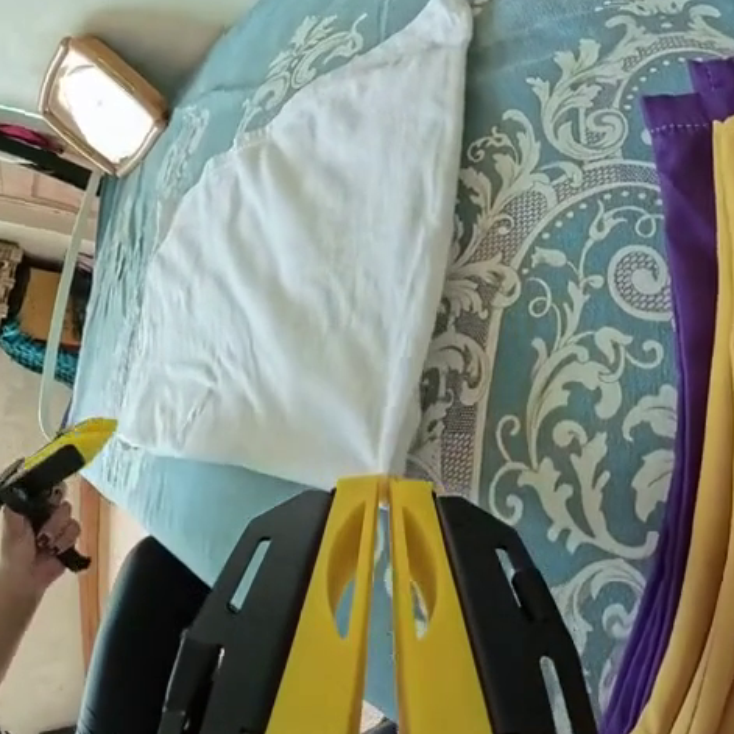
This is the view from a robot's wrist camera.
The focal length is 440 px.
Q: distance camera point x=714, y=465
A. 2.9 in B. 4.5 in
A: B
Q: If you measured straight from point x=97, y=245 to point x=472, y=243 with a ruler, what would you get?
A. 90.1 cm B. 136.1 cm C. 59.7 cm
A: B
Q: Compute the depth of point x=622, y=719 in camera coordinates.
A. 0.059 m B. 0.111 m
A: B
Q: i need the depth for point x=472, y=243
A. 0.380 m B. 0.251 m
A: B
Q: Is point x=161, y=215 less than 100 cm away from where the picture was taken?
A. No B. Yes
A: B
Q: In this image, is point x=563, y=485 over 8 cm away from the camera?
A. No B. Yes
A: B
